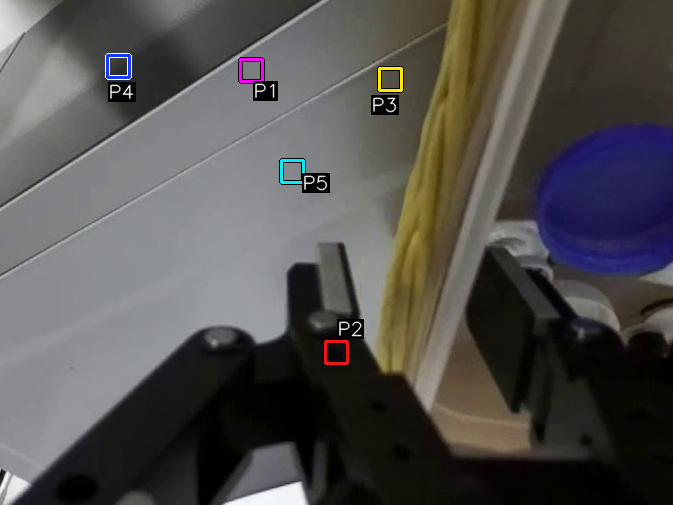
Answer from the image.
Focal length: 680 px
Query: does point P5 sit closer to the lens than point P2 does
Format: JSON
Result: {"result": false}
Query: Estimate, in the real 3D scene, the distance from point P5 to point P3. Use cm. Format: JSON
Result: {"result_cm": 4.6}
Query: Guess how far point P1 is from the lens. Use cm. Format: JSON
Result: {"result_cm": 19.6}
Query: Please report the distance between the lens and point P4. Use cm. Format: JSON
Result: {"result_cm": 25.7}
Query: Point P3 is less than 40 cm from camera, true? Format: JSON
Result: {"result": true}
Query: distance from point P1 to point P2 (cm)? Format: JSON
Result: {"result_cm": 10.6}
